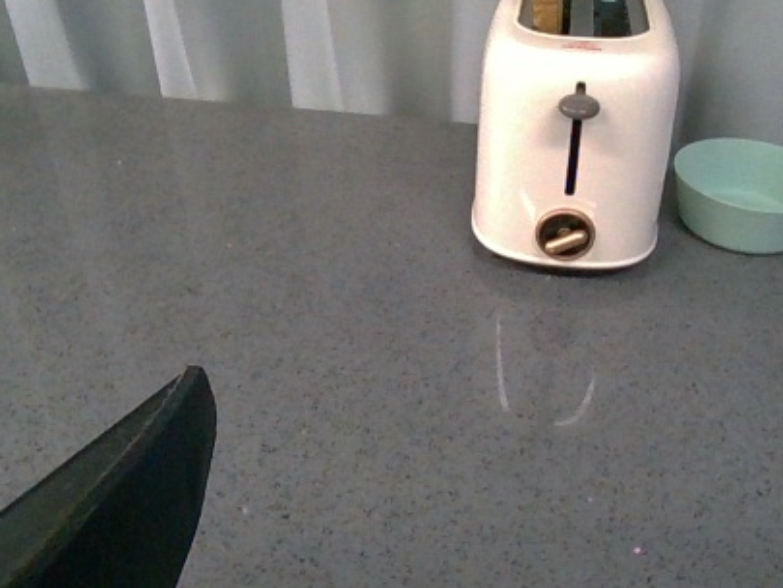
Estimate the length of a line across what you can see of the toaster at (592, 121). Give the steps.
True size: about 12.4 cm
Opposite edges: (479, 112), (672, 129)
Size in the image = sqrt((672 - 479)^2 + (129 - 112)^2) = 194 px
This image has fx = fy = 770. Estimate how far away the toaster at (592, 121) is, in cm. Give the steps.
Depth = focal length * true size / size in the image = 770 * 12.4 / 194 = 49.2 cm
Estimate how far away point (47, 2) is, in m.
0.784
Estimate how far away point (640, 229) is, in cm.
52.8
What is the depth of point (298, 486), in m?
0.390
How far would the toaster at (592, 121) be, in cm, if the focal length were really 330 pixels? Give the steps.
Depth = focal length * true size / size in the image = 330 * 12.4 / 194 = 21.1 cm
